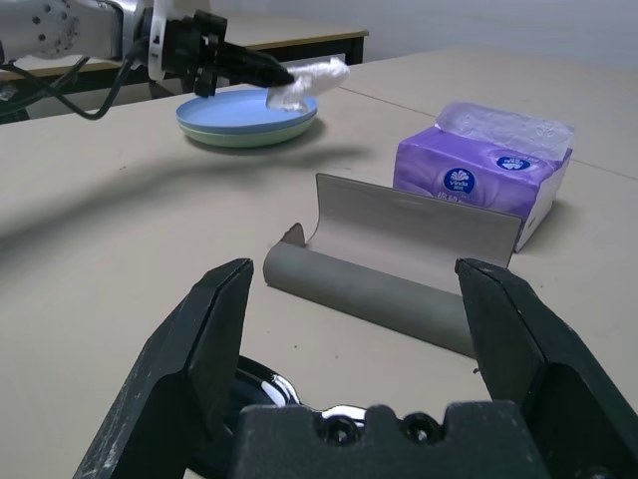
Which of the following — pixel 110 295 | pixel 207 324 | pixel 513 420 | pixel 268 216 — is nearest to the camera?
pixel 513 420

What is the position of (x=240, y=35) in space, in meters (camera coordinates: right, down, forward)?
(-0.260, -0.719, 1.376)

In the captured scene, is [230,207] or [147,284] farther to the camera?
[230,207]

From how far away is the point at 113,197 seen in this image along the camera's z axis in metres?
0.39

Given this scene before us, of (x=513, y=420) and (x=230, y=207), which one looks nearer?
(x=513, y=420)

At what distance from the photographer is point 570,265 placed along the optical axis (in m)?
0.31

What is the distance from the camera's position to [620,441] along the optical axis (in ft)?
0.20

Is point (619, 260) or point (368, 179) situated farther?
point (368, 179)

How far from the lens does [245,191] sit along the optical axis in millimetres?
403

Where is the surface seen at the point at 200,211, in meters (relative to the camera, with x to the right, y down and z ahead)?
(-0.107, -0.026, 0.369)

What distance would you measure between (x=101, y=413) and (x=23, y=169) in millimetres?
365

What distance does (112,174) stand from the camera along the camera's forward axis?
16.93 inches

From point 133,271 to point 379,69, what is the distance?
814mm

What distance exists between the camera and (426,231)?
11.64 inches

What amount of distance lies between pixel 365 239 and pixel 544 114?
513 millimetres

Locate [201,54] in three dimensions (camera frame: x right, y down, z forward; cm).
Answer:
(-10.6, -17.3, 36.6)

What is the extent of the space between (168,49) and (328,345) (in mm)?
301

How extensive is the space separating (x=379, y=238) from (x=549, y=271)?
135mm

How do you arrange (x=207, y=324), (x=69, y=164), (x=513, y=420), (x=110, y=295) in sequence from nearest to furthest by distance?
(x=513, y=420) < (x=207, y=324) < (x=110, y=295) < (x=69, y=164)

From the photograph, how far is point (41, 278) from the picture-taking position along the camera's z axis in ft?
0.94

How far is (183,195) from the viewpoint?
39.4 centimetres

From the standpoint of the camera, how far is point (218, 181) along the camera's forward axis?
422 mm

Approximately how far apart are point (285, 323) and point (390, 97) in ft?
1.91
